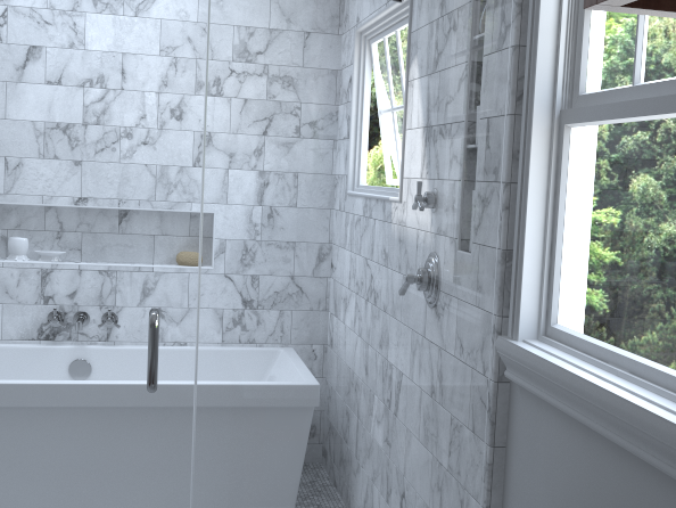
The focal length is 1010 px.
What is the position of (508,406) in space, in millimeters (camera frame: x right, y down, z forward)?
(418, 373, 2451)

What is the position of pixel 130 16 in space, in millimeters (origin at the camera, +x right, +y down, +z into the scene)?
(-1390, -1593, 6922)

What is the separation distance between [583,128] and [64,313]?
10.5 feet

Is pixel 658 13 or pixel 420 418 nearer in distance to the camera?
pixel 658 13

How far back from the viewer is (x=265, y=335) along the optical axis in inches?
254

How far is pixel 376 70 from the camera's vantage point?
7.02 m

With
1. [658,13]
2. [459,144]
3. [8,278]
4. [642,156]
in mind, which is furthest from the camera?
[642,156]

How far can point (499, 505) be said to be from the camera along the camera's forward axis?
2.47m

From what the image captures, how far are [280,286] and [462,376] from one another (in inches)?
73.5

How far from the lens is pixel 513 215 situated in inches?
95.0

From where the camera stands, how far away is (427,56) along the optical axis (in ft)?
20.3

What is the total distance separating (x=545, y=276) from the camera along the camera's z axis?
2.31 meters

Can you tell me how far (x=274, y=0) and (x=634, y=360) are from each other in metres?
5.85

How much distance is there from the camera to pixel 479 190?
18.0 ft

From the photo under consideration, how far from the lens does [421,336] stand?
5.39 meters

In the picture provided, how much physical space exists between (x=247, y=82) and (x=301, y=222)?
1.06m

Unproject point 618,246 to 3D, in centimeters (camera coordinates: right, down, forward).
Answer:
(357, -10, 1265)

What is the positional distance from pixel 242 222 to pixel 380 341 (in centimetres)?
141

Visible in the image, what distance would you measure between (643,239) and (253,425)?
8.29m

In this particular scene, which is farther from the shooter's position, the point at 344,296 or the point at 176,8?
the point at 176,8

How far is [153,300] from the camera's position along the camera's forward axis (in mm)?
6260

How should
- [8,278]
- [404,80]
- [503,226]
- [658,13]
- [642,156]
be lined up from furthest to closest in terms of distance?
[642,156]
[404,80]
[8,278]
[503,226]
[658,13]
